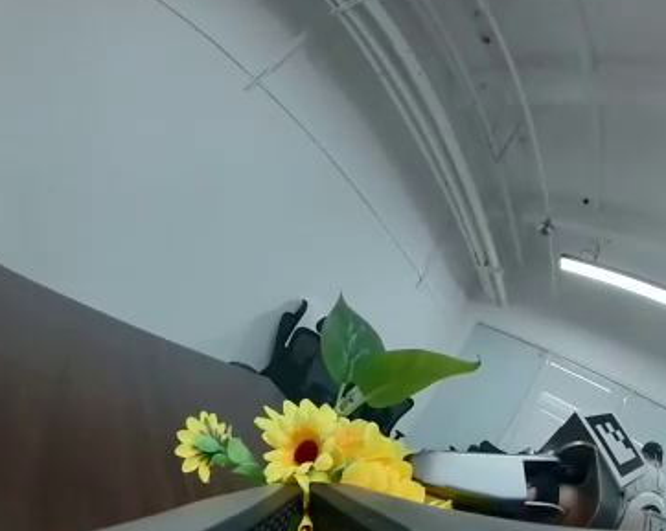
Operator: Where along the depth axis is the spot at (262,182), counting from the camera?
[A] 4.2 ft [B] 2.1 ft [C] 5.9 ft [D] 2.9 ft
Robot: C
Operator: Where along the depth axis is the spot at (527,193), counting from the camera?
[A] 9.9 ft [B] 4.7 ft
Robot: A
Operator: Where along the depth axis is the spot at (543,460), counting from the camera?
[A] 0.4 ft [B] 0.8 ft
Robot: A
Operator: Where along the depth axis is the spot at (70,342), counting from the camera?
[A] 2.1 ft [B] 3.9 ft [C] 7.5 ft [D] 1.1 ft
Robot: D
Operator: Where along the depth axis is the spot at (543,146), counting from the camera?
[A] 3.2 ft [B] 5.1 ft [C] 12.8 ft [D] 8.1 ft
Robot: D
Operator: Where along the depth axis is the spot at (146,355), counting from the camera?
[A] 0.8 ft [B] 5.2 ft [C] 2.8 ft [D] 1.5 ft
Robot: D
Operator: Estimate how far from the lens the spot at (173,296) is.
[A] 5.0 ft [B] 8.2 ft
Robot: A
